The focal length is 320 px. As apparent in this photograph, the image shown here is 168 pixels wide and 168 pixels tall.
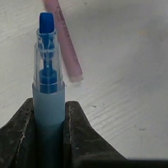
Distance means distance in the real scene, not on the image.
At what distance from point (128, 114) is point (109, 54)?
6.2 cm

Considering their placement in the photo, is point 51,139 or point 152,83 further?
point 152,83

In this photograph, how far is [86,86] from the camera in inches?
12.18

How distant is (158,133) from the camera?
33.7cm

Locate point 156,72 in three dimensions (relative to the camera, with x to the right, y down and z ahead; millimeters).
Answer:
(75, -12, 340)

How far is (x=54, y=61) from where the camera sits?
0.100 meters

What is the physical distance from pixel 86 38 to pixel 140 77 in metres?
0.070

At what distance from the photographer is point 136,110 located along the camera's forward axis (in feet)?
1.078

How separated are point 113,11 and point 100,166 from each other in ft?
0.990

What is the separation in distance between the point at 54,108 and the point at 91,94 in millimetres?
203

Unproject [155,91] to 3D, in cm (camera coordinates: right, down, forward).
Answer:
(7.3, 0.8, 33.9)

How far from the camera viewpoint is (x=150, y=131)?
0.334m

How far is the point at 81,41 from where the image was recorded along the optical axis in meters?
0.310

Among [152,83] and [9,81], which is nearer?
[9,81]

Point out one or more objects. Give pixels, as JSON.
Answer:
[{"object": "pink marker", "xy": [62, 31]}]

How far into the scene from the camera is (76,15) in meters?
0.309

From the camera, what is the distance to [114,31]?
1.062 ft
